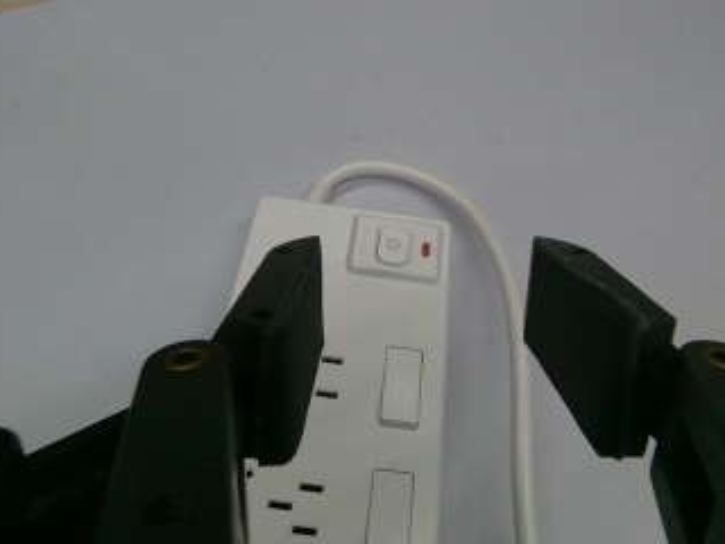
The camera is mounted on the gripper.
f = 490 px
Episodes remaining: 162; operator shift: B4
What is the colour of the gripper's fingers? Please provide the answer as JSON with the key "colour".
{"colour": "black"}
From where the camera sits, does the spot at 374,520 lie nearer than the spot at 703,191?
yes
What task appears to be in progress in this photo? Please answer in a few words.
Reaching towards a power strip
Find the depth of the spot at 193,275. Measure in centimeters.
22.6 cm
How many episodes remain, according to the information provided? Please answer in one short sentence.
There are 162 episodes remaining.
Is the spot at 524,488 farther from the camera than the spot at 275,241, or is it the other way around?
the spot at 275,241
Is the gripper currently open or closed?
The gripper is open.
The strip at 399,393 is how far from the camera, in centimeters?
17.7 cm
